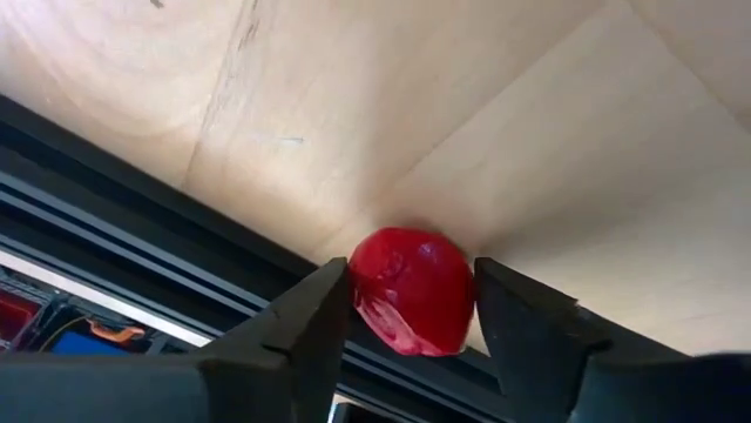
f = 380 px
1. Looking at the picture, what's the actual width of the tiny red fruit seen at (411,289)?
3.2 cm
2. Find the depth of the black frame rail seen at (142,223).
11.5 cm
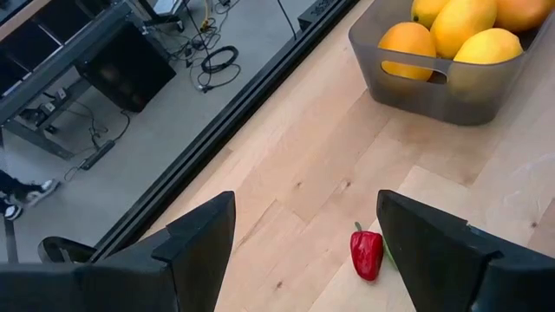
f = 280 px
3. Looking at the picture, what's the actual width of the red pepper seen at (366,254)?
2.5 cm
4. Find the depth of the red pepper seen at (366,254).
21.2 cm
